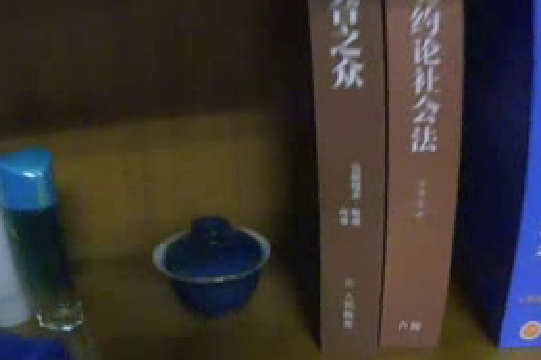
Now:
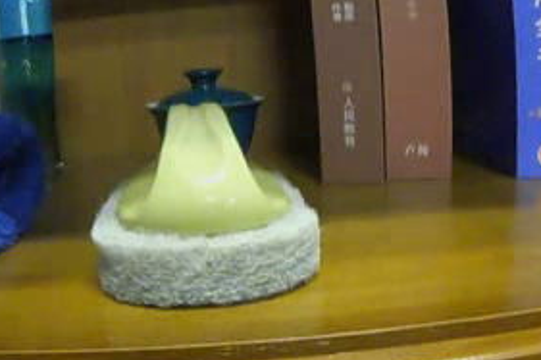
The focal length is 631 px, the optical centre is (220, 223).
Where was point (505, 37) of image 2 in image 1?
[510, 224]
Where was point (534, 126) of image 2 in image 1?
[522, 308]
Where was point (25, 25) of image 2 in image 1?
[31, 198]
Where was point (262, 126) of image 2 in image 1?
[266, 229]
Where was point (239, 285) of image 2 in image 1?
out of view
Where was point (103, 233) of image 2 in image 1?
out of view
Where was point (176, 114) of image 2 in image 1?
out of view
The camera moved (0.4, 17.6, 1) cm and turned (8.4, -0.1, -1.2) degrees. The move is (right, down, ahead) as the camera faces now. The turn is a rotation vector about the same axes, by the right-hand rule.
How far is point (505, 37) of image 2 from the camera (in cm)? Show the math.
Match in image 1: (510, 224)
Lens distortion: too large to triangulate
Depth ≈ 31.7 cm
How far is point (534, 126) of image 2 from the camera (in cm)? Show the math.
Match in image 1: (522, 308)
Lens distortion: too large to triangulate
Depth ≈ 31.8 cm
